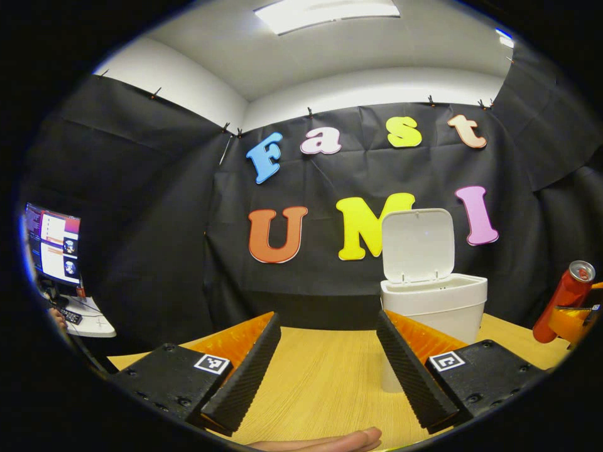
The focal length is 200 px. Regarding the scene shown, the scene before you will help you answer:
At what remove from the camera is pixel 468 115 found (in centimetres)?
66.2

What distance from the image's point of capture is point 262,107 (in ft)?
4.396

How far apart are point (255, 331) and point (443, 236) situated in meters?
0.430

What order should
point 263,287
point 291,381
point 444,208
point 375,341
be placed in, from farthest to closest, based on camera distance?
1. point 263,287
2. point 444,208
3. point 375,341
4. point 291,381

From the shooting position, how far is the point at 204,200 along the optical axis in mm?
931

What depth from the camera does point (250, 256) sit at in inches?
33.58

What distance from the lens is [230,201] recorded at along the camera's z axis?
94.3cm

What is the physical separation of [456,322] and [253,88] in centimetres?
203.6

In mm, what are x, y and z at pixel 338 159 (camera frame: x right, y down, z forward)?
(161, -349, 869)

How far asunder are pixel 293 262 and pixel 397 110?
1051 mm

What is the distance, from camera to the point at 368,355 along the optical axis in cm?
42.0

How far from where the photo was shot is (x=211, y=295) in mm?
845

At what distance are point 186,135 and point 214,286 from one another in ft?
2.821

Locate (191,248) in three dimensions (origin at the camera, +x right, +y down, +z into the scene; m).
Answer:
(-0.522, 0.115, 0.837)

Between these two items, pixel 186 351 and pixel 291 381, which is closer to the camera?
pixel 186 351

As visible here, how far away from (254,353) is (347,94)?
4.951ft

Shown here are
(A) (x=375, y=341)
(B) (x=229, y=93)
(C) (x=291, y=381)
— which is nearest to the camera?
(C) (x=291, y=381)

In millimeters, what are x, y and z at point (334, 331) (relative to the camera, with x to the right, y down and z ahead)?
(110, 447, 649)

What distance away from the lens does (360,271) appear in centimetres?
71.1

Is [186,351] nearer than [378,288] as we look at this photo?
Yes

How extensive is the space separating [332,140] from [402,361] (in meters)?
1.015

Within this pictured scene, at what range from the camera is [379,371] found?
1.047 feet
